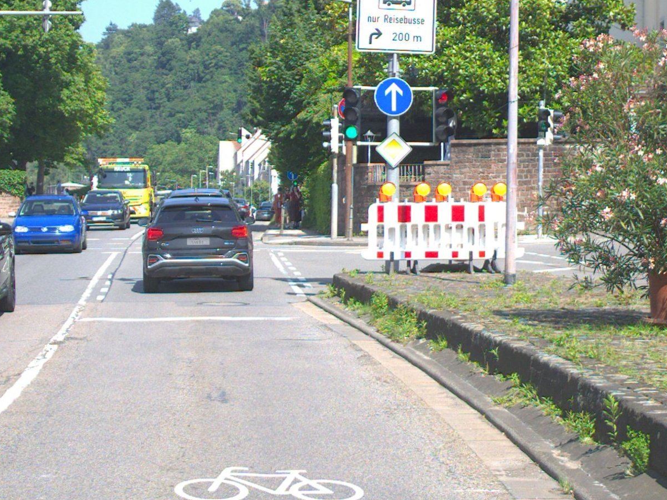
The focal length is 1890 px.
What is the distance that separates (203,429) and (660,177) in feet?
17.8

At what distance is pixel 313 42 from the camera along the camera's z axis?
68.4 meters

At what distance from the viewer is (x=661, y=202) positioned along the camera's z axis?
15735mm

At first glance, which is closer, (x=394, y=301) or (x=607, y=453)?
(x=607, y=453)

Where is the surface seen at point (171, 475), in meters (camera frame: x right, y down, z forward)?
(-0.91, 1.26, 10.61)

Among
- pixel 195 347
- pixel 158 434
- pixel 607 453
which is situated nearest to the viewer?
pixel 607 453

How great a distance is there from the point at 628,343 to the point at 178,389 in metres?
3.58

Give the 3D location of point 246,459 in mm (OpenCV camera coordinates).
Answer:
(-513, 1225, 11122)

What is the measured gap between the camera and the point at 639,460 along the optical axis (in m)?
10.0

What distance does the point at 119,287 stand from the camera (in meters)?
30.3

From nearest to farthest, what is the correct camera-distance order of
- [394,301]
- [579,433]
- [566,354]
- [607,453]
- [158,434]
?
[607,453] < [579,433] < [158,434] < [566,354] < [394,301]

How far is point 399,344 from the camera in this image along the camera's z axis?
19.5 meters

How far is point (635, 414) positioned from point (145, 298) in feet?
58.2

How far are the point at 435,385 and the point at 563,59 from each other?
116 feet

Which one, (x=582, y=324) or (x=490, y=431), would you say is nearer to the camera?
(x=490, y=431)

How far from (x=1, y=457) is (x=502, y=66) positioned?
39174 mm

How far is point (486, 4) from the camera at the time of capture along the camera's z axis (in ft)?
166

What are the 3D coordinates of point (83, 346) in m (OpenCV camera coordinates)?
(-2.53, 0.97, 19.19)

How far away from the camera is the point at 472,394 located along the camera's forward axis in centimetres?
1492

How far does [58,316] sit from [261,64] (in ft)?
171

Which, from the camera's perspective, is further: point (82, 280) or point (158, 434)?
point (82, 280)

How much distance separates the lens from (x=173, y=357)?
1804 cm

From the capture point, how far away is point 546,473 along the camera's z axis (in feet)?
35.3
